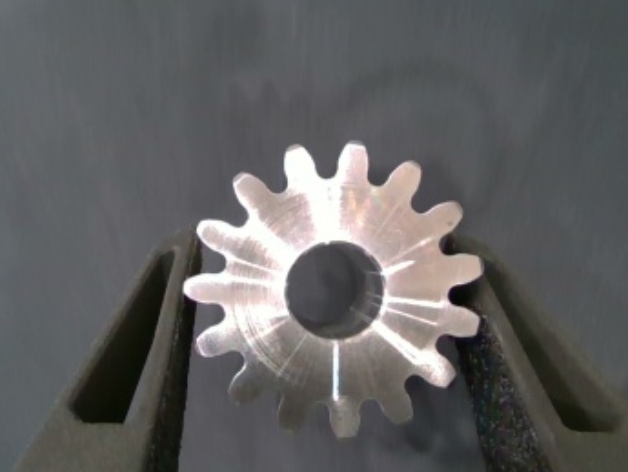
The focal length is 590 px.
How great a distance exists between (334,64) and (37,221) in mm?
106

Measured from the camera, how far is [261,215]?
97mm

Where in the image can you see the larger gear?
(337, 290)

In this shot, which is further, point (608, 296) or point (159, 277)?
point (608, 296)

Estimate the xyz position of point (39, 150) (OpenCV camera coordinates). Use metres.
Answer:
(-0.088, -0.027, 0.184)

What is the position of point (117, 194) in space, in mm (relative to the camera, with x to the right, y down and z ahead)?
(-63, -13, 184)

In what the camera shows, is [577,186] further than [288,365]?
Yes

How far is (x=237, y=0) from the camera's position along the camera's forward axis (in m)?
0.182

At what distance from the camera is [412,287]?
3.89 inches

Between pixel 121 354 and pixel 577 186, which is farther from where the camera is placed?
pixel 577 186

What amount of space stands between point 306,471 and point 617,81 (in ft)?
0.499

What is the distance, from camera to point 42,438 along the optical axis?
0.229 ft

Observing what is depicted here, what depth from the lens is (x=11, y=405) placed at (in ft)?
0.613

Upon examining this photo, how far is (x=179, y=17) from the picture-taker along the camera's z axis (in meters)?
0.182

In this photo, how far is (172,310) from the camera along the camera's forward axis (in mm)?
93

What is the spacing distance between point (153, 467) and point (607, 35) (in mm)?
176

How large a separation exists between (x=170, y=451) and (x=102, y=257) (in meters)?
0.116

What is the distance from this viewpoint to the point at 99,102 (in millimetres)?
183
